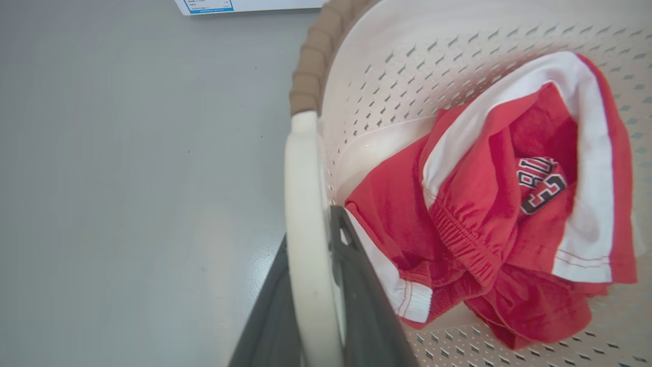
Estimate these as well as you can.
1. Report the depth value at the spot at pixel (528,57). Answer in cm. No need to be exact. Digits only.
18
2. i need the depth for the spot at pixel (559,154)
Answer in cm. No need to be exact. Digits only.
18
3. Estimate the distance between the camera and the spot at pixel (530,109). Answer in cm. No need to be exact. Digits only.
18
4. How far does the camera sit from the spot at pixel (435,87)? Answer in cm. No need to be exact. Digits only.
19
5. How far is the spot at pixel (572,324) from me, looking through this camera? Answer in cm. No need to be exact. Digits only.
16
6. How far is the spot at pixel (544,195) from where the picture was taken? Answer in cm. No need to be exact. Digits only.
17
